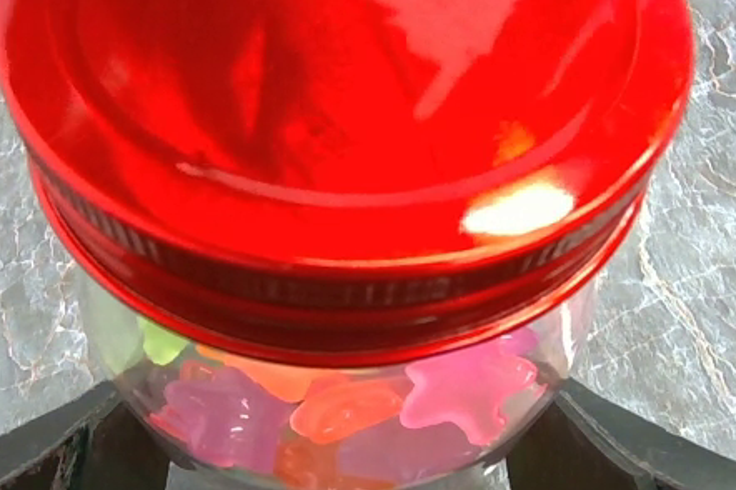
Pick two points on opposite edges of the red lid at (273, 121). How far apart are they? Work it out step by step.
True size ~ 5.2 cm
Opposite edges: (17, 121), (678, 121)
Size in pixels = 678 - 17 = 661 px
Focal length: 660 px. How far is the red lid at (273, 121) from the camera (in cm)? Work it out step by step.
Distance from the camera = focal length * true size / size in pixels = 660 * 5.2 / 661 = 5.2 cm
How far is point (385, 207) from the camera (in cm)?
4.7
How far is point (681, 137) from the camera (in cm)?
21.6
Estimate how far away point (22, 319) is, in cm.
20.2
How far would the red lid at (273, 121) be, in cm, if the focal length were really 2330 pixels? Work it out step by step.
Distance from the camera = focal length * true size / size in pixels = 2330 * 5.2 / 661 = 18.3 cm
